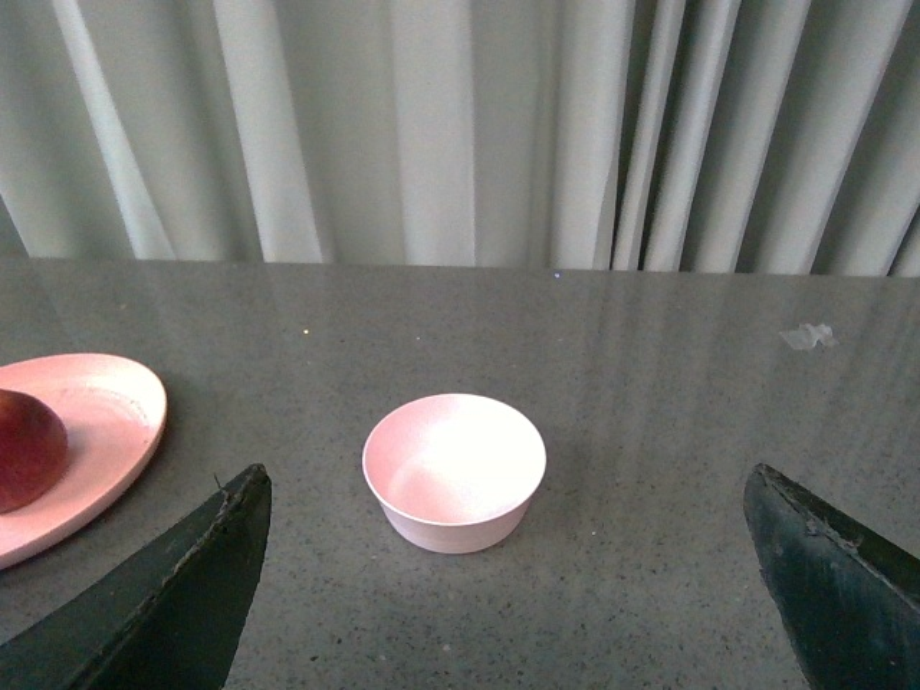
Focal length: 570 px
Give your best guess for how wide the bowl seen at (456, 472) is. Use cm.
Looks like 12.2 cm.
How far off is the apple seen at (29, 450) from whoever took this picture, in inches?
It's 15.3 in away.
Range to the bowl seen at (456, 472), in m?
The bowl seen at (456, 472) sits about 0.432 m away.
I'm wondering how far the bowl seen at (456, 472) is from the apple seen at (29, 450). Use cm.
Just about 29.7 cm.
